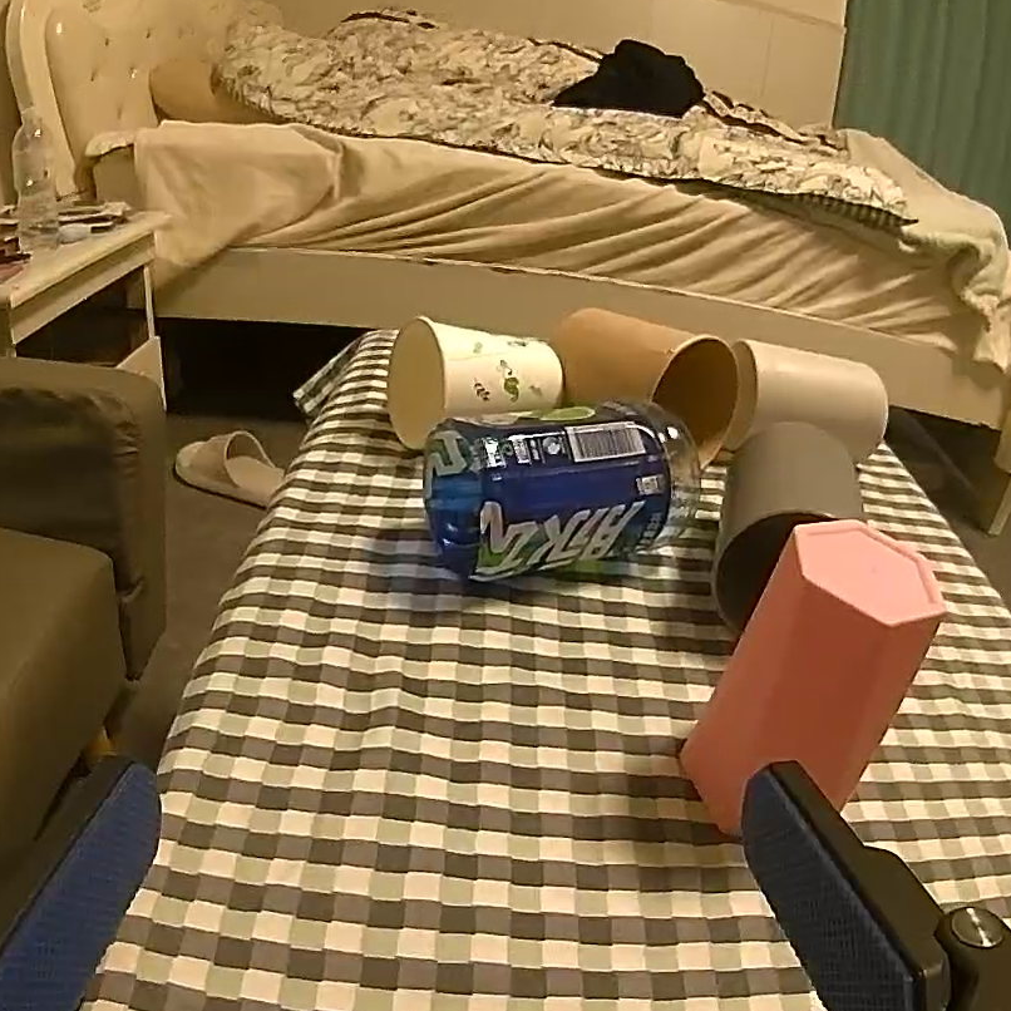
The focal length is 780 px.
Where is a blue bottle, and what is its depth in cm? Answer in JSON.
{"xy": [565, 484], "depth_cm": 30.2}
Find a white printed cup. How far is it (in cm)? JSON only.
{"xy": [447, 371], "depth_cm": 37.9}
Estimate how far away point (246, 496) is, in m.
1.293
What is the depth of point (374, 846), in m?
0.221
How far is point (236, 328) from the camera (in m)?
1.629
